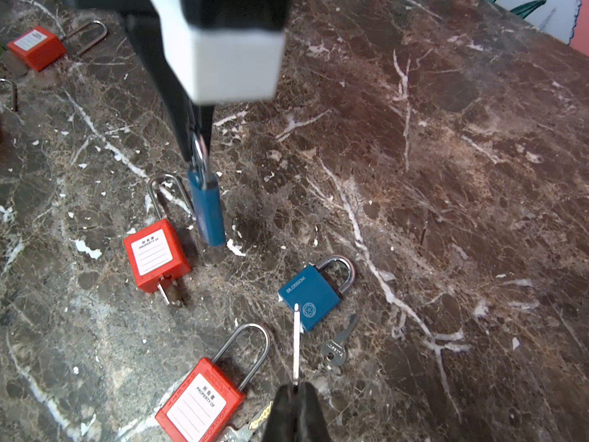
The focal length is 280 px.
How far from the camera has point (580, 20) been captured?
1.224 ft

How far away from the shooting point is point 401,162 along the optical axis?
28.7 cm

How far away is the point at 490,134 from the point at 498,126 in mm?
14

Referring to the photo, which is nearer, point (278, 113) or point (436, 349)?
point (436, 349)

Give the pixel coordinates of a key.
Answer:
[296,343]

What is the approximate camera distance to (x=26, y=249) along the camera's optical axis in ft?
0.842

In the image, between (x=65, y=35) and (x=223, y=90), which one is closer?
(x=223, y=90)

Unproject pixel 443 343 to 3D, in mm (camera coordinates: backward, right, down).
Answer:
(-213, 114, 88)

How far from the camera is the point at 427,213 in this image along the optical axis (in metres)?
0.262

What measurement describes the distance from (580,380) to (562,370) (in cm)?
1.2

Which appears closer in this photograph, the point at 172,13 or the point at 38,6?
the point at 172,13

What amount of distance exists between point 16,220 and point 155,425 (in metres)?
0.230

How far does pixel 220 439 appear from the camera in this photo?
0.188m

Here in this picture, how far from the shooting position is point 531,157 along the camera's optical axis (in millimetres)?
286

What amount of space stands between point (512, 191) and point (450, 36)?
0.713ft

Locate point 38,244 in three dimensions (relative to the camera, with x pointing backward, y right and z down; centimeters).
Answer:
(-25.8, -23.6, 2.1)

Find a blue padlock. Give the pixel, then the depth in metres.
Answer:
[206, 209], 0.181 metres

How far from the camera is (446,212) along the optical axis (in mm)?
262

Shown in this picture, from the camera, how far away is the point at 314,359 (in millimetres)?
211
